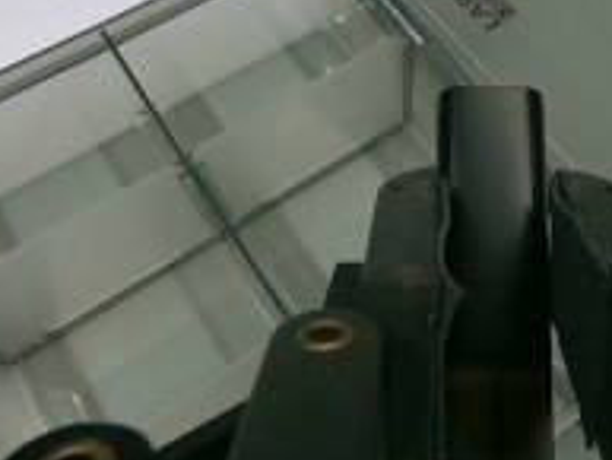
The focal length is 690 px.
point column 455, row 261 compared to point column 420, row 55, nearer: point column 455, row 261
camera depth of point column 77, row 249: 173 mm
farther of the small black block at pixel column 493, row 268 and point column 229, row 141: point column 229, row 141
dist point column 77, row 249 to the small black block at pixel column 493, row 268: 115 mm
distance between point column 229, row 141 and point column 420, row 55: 55 mm
point column 543, row 80 depth from viewpoint: 209 mm
depth reading for point column 26, row 84: 188 mm
camera-to-point column 353, row 233 distance: 200 mm
